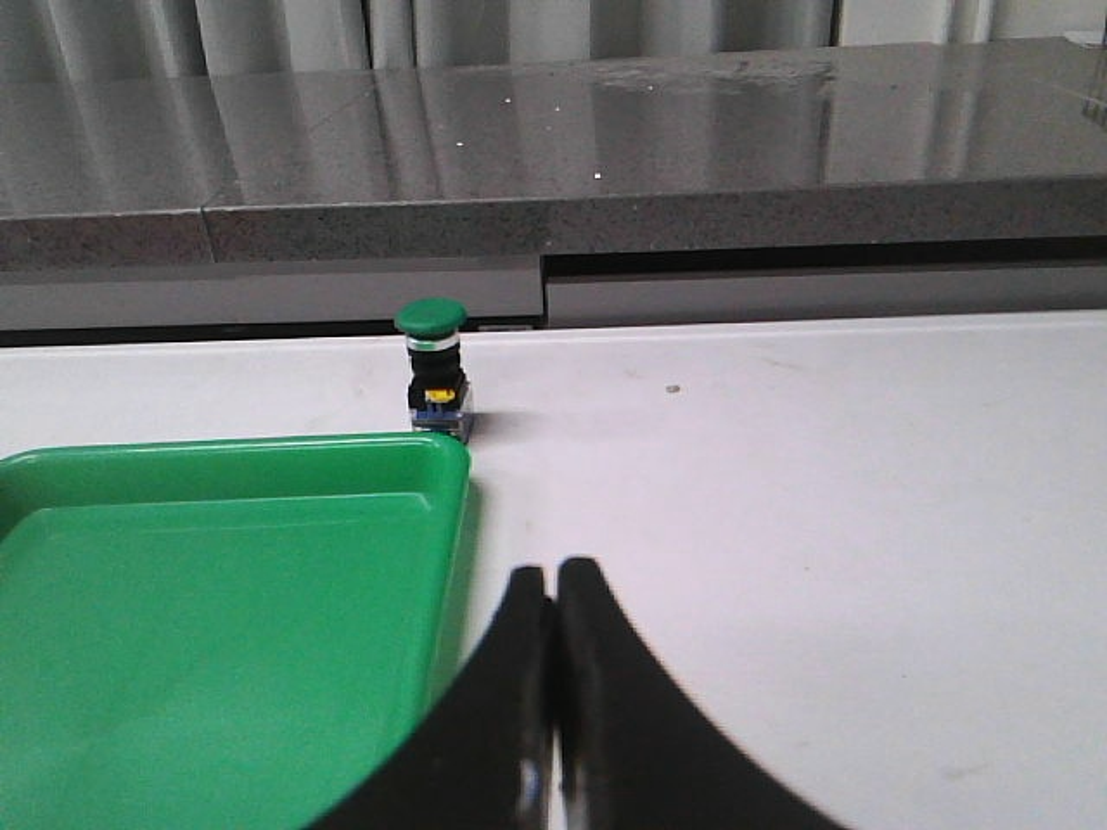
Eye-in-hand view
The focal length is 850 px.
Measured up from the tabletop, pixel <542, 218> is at 0.085 metres.
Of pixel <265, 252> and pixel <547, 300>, pixel <547, 300> is lower.
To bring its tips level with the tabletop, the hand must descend 0.173 metres.
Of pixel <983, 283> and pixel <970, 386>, pixel <970, 386> is lower.
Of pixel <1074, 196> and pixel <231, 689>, pixel <231, 689> is lower.
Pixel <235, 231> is 0.084 metres above the tabletop.
